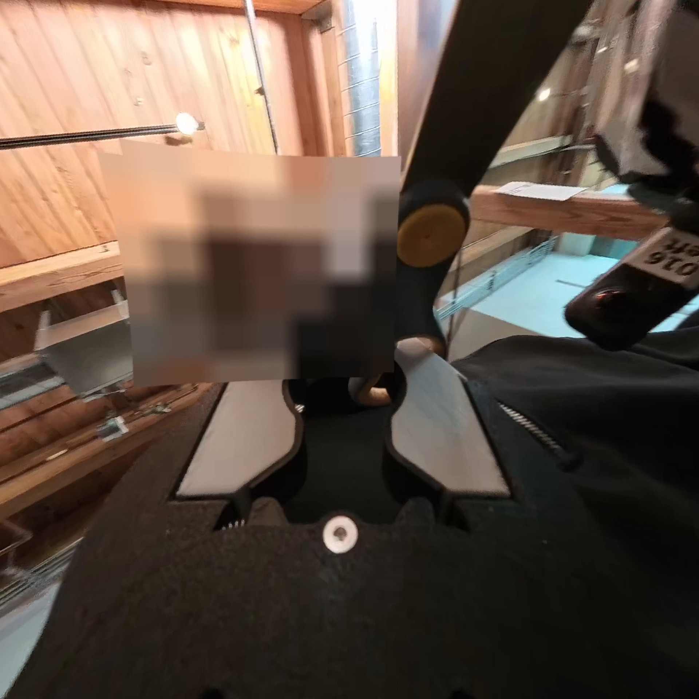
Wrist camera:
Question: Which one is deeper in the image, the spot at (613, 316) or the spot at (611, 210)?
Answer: The spot at (611, 210).

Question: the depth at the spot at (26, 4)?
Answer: Approximately 140.1 cm.

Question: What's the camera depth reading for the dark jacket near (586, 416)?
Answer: Approximately 18.8 cm.

